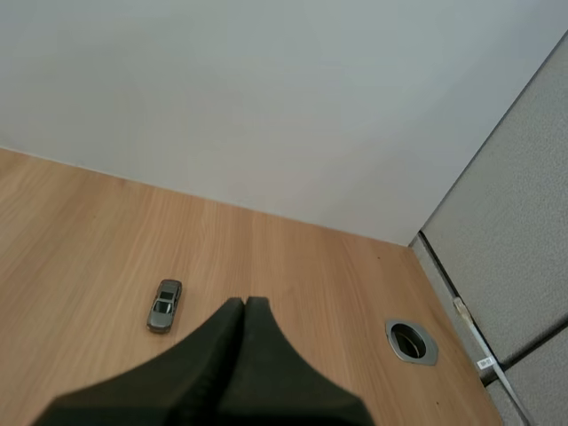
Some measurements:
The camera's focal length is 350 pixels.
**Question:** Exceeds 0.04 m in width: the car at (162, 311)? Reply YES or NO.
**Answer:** NO

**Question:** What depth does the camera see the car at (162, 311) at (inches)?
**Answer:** Roughly 14.8 in.

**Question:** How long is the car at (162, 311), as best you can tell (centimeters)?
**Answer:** Probably 6.4 cm.

